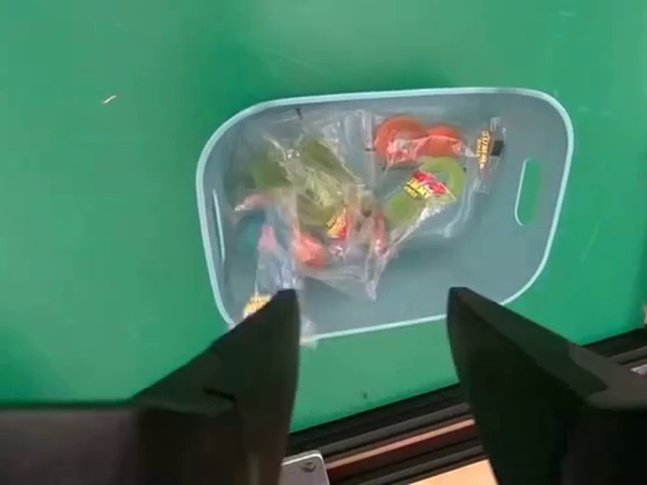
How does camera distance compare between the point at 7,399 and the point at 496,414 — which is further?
the point at 7,399

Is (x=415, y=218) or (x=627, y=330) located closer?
(x=415, y=218)

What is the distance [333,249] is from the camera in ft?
0.670

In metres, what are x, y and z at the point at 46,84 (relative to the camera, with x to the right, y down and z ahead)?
(-0.118, -0.068, 0.187)

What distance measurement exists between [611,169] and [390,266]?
6.06 inches

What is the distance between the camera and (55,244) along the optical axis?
21.8 centimetres

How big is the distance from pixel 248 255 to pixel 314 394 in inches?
5.66

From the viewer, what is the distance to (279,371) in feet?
0.261

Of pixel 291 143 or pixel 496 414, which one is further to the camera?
pixel 291 143

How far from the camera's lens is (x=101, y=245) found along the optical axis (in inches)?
8.78

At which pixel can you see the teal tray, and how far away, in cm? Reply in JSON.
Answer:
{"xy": [545, 256], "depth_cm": 20.5}

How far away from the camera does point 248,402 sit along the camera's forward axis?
6.2 centimetres

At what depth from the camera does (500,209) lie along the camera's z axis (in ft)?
0.738

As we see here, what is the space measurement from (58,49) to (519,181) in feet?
0.703

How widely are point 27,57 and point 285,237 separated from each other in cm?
13.0

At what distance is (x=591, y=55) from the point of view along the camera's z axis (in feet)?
0.751

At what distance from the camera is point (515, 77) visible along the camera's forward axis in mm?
226

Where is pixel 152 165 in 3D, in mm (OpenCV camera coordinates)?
(-81, -37, 210)
